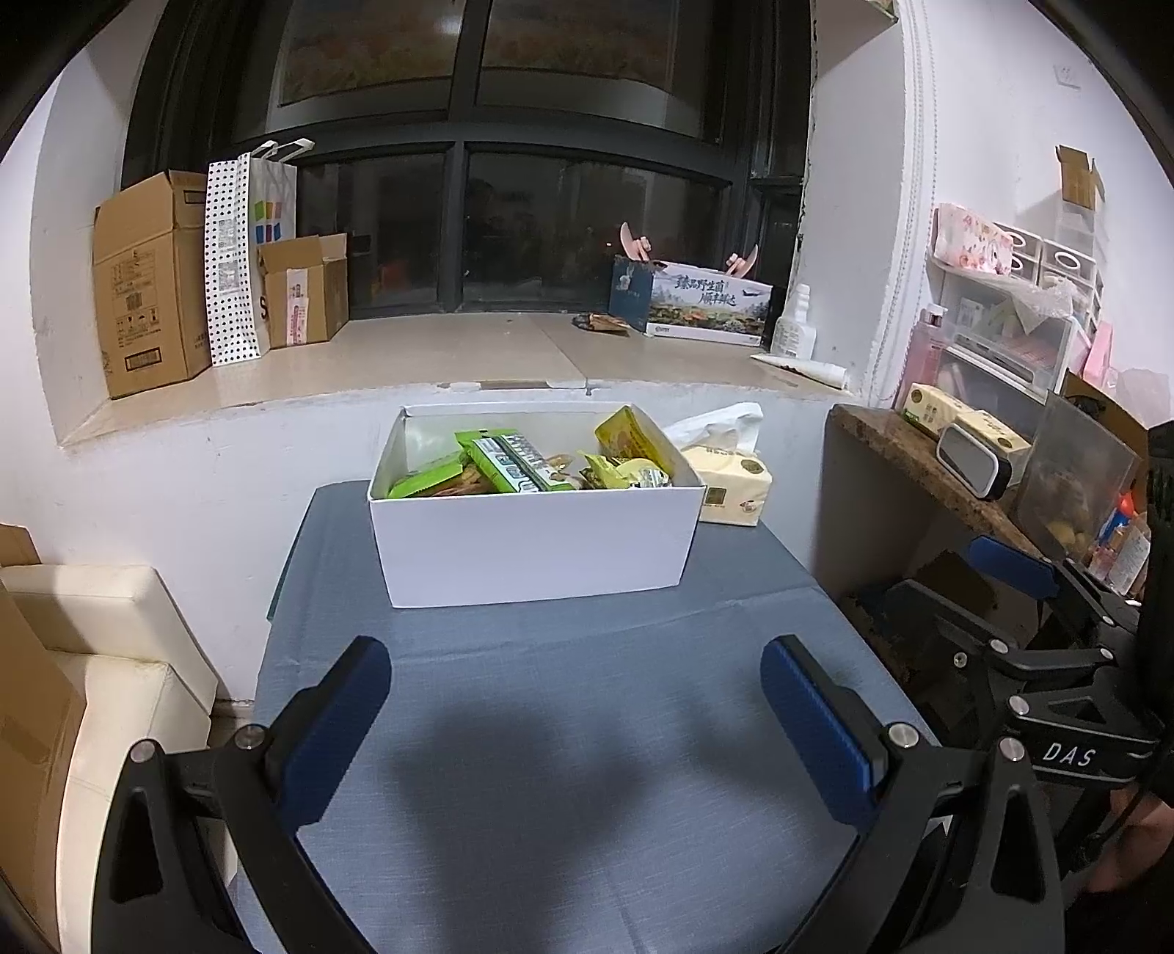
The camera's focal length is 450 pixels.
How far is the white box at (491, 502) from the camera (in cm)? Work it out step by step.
Physical span ≈ 27.9 cm
Endpoints: (369, 508), (704, 493)
Span in pixels = √((704 − 369)² + (508 − 493)²) = 335 px
Distance from the camera = focal length × physical span ÷ span in pixels = 450 × 27.9 ÷ 335 = 37.5 cm
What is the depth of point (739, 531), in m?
0.54
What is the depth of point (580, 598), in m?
0.42
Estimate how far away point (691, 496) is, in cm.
38.5
